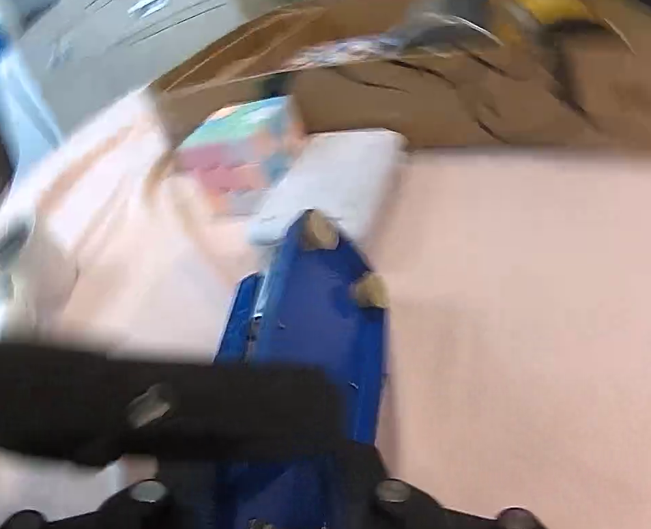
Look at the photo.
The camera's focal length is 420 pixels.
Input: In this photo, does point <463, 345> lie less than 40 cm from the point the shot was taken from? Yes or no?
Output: yes
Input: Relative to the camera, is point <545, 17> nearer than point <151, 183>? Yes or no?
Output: yes
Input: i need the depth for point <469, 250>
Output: approx. 22.3 cm
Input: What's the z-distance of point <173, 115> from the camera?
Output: approx. 32.8 cm
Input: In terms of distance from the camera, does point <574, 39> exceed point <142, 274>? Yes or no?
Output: no
